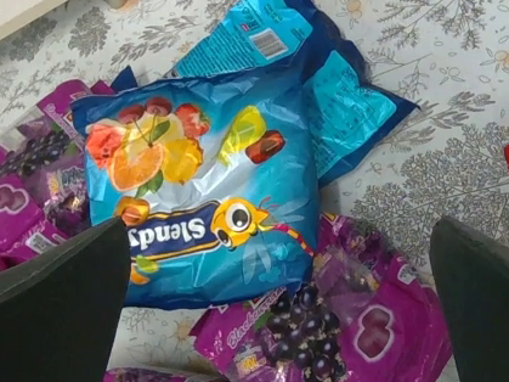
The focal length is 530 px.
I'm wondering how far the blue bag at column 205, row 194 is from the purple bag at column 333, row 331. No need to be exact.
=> 0.13 m or so.
